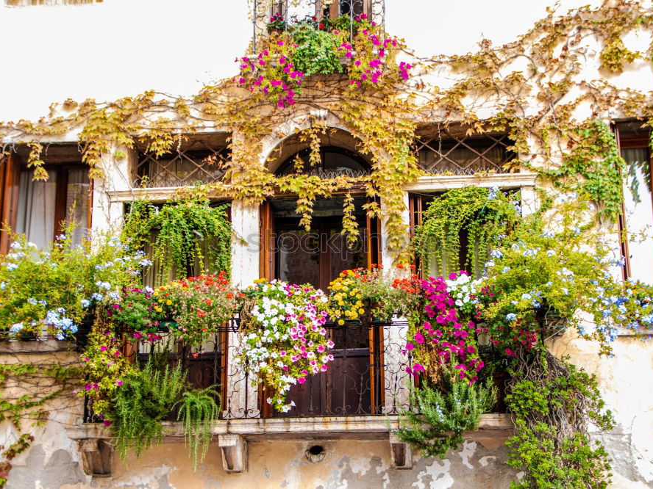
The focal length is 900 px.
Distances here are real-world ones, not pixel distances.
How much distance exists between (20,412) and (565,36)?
6212 mm

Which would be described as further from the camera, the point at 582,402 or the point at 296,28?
the point at 296,28

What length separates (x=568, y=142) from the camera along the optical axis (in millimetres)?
8443

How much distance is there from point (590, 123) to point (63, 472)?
5777mm

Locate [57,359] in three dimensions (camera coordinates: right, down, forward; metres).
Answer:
(-2.46, 1.05, 8.26)

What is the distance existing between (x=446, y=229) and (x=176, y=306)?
266 centimetres

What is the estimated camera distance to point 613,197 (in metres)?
8.17

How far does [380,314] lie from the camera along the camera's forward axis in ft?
24.9

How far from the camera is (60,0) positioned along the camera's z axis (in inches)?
373

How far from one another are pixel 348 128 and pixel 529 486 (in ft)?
12.4

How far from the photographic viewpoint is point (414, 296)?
756cm

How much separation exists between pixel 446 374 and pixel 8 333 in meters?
3.96

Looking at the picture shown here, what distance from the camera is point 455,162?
9.03m

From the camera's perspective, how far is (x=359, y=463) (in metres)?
7.79

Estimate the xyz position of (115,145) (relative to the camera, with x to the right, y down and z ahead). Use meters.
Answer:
(-2.11, -1.00, 9.01)

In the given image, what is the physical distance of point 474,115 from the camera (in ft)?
28.4

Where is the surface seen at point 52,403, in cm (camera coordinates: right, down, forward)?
(-249, 145, 819)

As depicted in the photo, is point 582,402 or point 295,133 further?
point 295,133

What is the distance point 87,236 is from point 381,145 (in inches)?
117

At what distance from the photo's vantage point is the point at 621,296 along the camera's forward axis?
7422 mm

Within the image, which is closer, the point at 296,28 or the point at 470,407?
the point at 470,407
